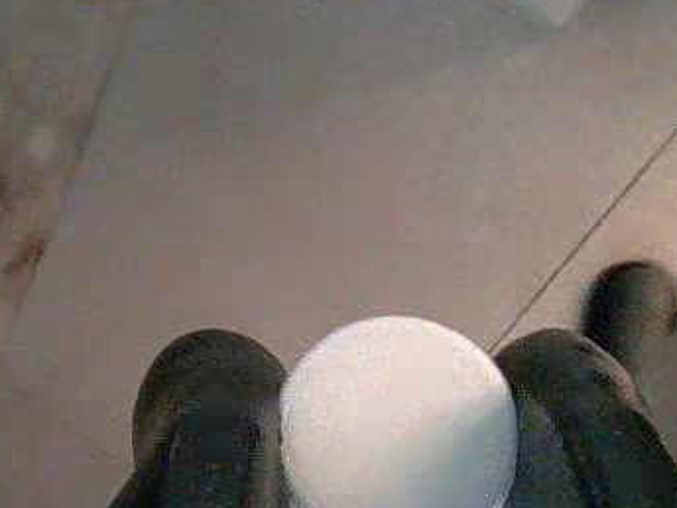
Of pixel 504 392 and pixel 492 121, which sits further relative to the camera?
pixel 492 121

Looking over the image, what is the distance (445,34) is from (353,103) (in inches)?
3.26

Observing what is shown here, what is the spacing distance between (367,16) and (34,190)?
313 mm

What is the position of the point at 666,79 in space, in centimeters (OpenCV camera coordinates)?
(22.8, -12.1, 56.6)

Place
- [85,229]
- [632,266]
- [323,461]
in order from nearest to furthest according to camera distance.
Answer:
[323,461] < [632,266] < [85,229]

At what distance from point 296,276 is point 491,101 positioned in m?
0.198

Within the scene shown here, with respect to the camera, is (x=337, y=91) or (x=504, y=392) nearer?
(x=504, y=392)

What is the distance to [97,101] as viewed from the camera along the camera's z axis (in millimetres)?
658

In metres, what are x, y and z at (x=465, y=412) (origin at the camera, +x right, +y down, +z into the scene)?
(0.014, 0.017, 0.086)

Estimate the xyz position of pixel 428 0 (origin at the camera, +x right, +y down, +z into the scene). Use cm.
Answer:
(6.4, -18.2, 59.2)

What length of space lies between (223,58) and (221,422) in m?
0.589

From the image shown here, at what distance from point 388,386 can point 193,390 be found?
22 millimetres

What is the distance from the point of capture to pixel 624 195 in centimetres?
57.7

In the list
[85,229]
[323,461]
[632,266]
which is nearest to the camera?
[323,461]

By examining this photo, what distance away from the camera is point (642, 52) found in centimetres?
56.7

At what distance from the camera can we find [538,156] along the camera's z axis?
1.920 ft

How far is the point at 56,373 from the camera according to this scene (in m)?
0.692

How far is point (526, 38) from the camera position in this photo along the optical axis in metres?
0.580

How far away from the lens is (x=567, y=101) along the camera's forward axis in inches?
22.79

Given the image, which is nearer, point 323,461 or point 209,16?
point 323,461

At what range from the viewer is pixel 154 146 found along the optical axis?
651 mm

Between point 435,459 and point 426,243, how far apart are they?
526 mm

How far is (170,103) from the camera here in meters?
0.646
